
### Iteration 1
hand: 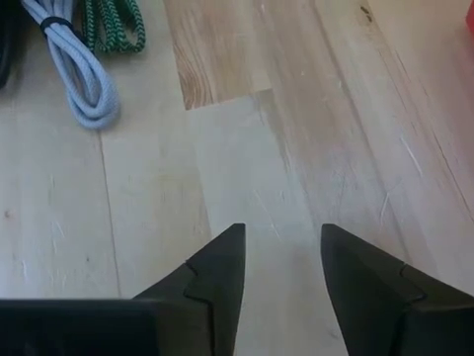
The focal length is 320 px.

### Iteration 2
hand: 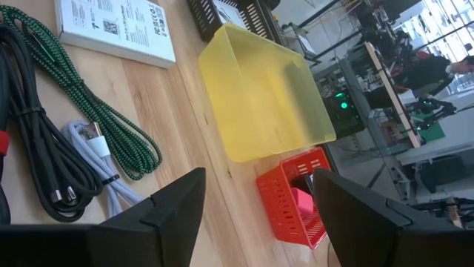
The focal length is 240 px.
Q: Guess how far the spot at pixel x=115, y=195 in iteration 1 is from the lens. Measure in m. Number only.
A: 0.153
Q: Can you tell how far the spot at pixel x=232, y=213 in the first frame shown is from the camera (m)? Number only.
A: 0.144
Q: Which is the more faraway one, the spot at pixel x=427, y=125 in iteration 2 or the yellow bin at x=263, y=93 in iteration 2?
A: spot at pixel x=427, y=125 in iteration 2
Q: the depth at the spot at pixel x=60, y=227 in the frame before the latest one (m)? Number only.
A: 0.152
